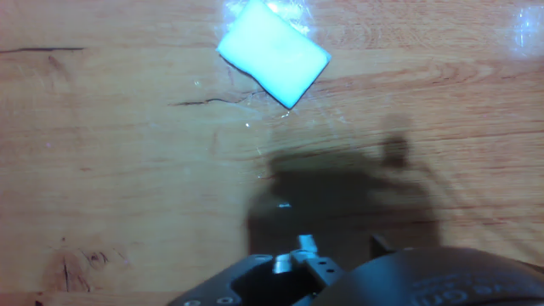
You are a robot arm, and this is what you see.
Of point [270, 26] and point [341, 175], point [341, 175] is lower.
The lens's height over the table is 416 millimetres.
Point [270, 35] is 27 millimetres above the table.
